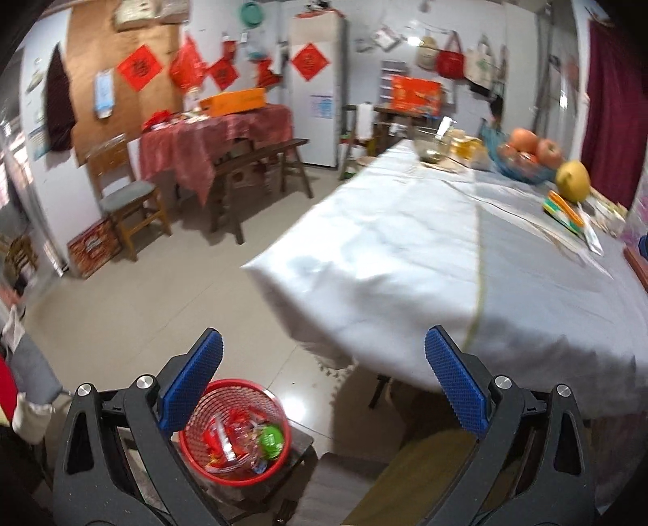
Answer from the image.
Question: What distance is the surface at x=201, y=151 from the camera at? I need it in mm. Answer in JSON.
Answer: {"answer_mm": 1152}

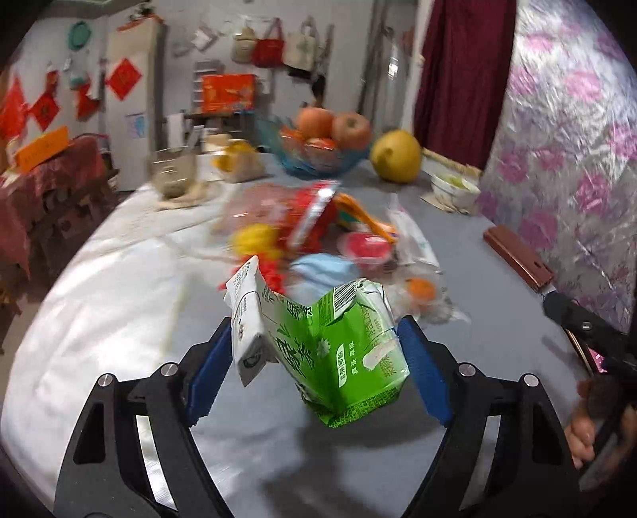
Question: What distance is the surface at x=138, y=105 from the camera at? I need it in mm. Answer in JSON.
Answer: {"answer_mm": 1532}

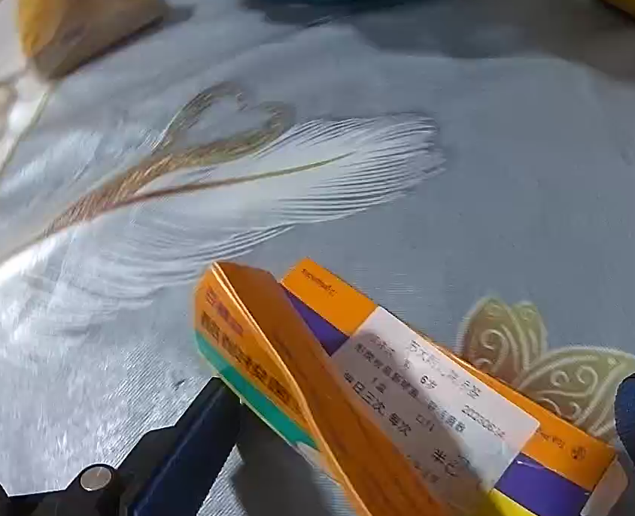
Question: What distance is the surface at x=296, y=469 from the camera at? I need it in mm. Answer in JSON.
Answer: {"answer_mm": 112}

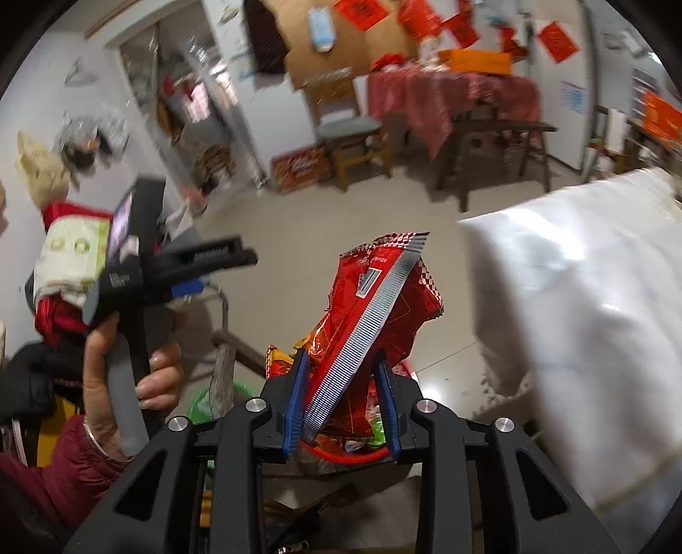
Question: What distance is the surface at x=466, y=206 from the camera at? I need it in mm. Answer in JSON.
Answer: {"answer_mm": 1385}

